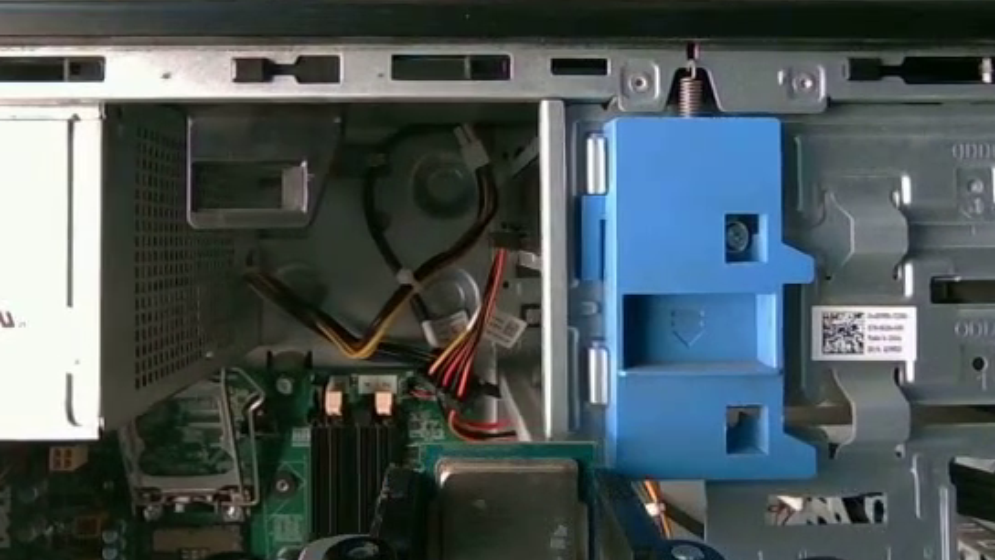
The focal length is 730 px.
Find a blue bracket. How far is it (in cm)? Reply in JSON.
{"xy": [688, 257], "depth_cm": 16.3}
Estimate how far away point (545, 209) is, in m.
0.168
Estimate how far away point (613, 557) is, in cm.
13.0
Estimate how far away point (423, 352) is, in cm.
30.8
